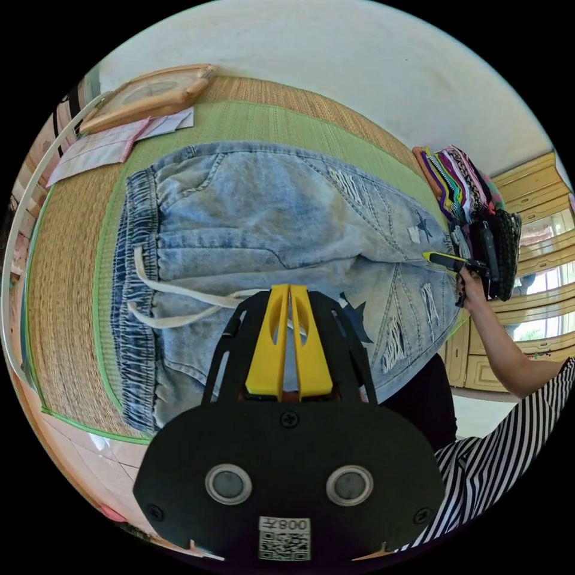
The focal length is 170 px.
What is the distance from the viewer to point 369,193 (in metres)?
0.310

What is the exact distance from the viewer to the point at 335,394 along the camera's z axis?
2.45 inches

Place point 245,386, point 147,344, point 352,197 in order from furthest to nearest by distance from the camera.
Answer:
point 352,197 → point 147,344 → point 245,386

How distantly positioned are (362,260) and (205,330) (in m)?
0.249

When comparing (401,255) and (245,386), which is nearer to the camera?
(245,386)

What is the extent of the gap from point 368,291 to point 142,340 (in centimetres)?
31.2

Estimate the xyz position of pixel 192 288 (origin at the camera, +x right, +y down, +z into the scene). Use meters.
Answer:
(-0.102, -0.005, 0.156)

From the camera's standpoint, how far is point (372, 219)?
0.295 metres

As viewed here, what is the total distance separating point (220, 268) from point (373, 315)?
0.238 meters

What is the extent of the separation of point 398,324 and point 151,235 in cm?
40.1

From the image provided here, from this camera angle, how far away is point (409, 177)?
45.9cm

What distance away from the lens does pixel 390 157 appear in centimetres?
43.4

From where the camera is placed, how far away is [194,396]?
0.147 metres

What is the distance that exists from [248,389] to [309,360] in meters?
0.029

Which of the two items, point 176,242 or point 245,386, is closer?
point 245,386

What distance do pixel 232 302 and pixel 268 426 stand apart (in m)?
0.134

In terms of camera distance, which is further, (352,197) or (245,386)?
(352,197)

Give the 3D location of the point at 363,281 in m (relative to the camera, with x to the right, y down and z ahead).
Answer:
(0.115, -0.020, 0.255)

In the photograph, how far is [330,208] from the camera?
0.244m

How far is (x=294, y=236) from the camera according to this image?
0.691 ft

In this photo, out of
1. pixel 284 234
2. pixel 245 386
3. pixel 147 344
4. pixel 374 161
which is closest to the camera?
pixel 245 386

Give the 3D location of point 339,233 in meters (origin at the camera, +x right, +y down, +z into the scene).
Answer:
(0.073, -0.092, 0.241)

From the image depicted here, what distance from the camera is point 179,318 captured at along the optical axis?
0.143 meters
